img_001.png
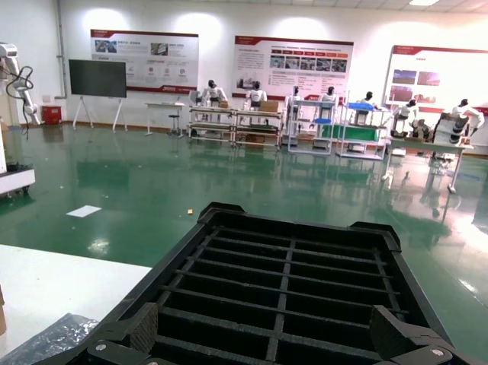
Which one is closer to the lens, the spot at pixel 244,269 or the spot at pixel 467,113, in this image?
the spot at pixel 244,269
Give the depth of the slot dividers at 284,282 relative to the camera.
1.3 feet
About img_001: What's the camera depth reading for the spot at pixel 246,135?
19.0 feet
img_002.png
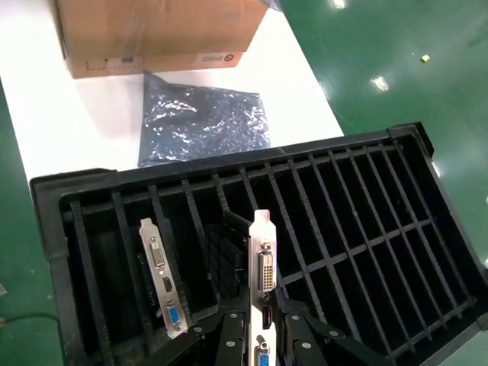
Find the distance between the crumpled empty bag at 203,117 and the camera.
1.7 feet
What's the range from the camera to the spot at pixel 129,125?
1.6 feet
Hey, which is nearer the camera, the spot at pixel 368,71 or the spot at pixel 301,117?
the spot at pixel 301,117
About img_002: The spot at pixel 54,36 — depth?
1.6 feet
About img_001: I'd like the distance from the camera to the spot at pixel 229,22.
18.9 feet
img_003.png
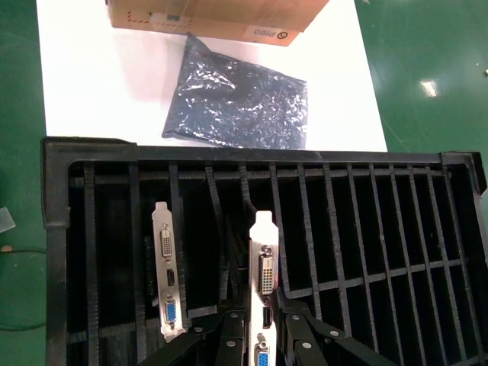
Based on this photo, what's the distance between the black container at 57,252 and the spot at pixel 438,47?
7.8 feet
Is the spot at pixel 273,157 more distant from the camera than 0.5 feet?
yes
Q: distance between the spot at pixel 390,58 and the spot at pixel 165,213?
6.1 feet
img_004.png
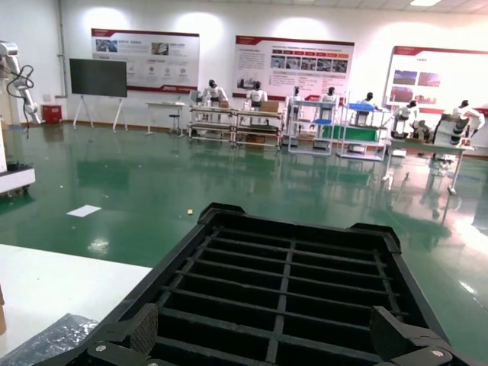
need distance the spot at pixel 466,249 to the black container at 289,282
8.8 feet
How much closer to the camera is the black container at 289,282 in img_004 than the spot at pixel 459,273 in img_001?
5.3 feet
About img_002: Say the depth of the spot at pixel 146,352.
1.0 feet
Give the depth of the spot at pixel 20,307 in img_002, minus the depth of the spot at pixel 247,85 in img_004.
-16.7 feet
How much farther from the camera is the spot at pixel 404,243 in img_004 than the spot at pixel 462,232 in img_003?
6.5 feet
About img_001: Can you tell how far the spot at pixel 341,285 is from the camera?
1.3 feet
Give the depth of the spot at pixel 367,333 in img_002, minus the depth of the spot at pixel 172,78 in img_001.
-18.8 feet
